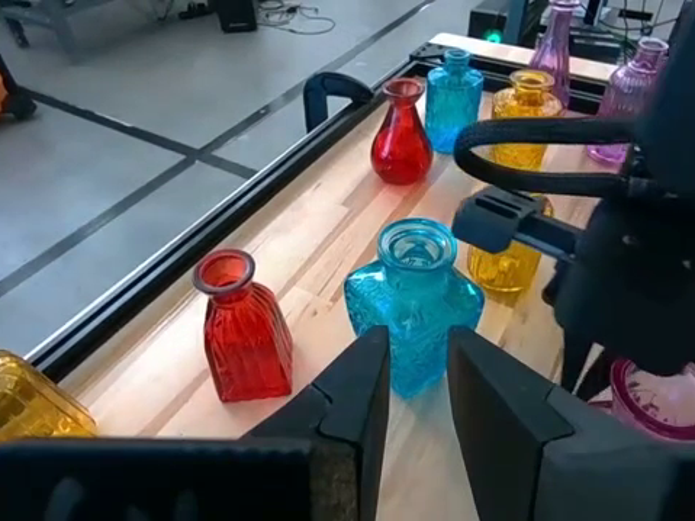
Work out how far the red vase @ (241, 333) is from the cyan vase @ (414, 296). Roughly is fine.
Approx. 11 cm.
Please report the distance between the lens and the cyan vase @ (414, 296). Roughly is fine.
Approx. 27 cm.
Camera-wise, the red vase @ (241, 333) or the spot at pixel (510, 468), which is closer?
The spot at pixel (510, 468).
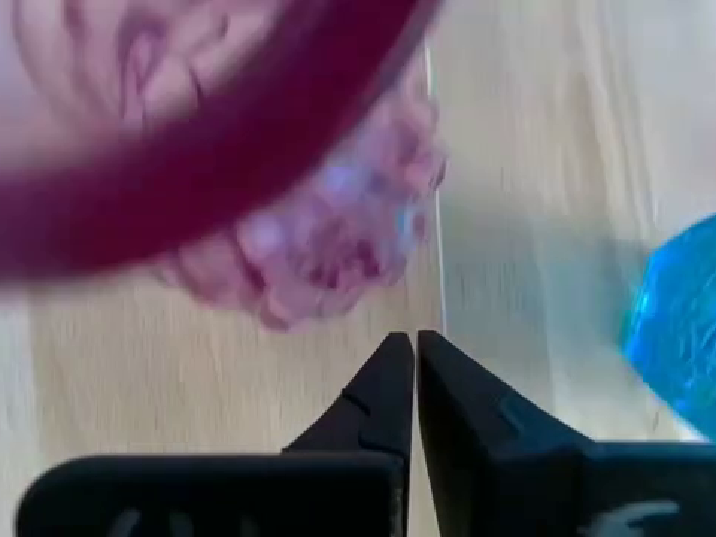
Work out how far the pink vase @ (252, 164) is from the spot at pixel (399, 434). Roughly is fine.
Approx. 12 cm.
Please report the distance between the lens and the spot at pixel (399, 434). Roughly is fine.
Approx. 6 cm.
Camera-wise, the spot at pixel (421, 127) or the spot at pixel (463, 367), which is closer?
The spot at pixel (463, 367).
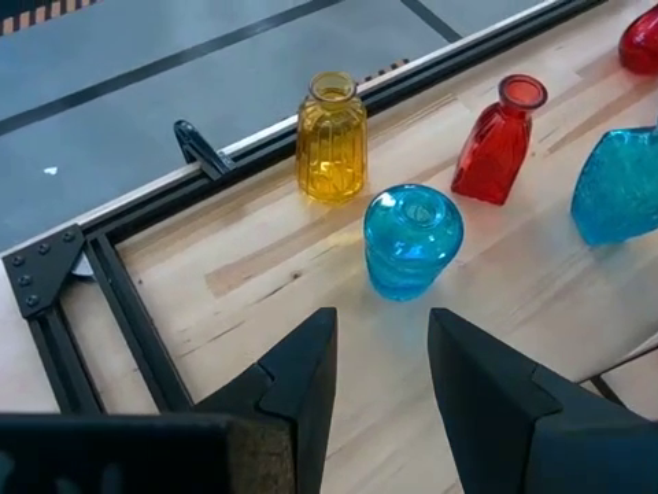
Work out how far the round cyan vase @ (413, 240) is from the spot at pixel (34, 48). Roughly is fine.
Approx. 210 cm.
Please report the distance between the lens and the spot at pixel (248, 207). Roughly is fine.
Approx. 41 cm.
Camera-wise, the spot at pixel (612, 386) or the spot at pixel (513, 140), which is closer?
The spot at pixel (612, 386).
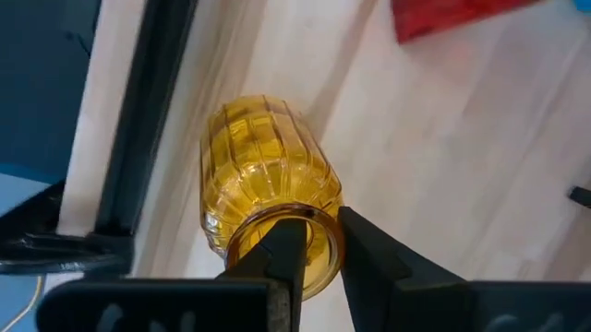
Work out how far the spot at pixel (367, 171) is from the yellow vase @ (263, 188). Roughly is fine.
Approx. 13 cm.
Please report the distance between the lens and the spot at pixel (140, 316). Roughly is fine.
Approx. 3 cm.
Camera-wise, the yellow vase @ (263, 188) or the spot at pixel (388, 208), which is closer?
The yellow vase @ (263, 188).
